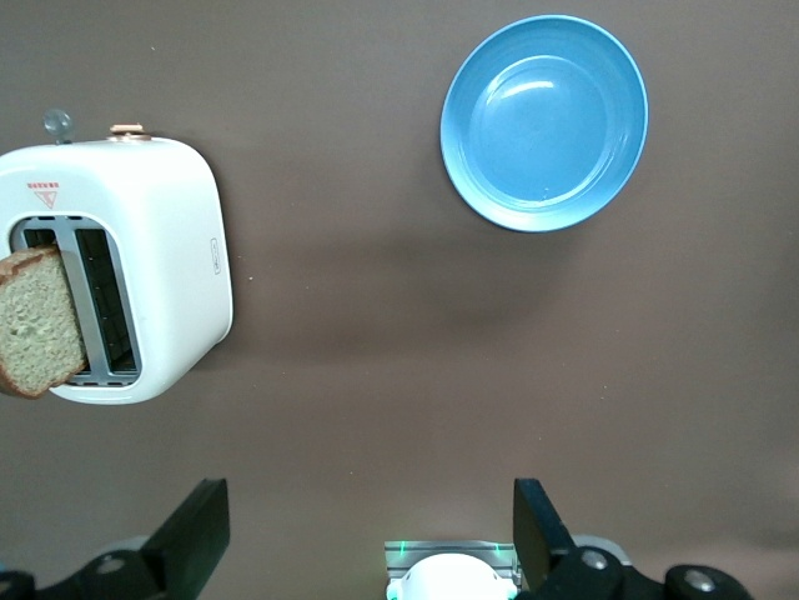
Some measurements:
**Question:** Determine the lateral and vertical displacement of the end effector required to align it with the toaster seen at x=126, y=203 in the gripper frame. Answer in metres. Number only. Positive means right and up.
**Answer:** -0.204, 0.123

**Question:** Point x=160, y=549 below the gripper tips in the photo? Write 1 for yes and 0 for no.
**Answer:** 1

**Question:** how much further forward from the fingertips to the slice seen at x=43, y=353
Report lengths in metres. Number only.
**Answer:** 0.214

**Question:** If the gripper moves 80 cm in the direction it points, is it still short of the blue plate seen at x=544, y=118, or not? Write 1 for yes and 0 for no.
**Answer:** 0

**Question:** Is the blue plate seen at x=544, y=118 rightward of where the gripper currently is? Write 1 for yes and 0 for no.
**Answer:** 1

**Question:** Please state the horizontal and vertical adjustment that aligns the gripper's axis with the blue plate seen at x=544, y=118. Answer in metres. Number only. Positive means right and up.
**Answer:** 0.150, 0.220

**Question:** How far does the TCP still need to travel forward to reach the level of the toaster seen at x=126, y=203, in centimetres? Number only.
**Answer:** 21.8

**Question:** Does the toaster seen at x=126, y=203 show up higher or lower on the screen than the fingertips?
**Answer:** higher

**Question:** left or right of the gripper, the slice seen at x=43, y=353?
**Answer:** left

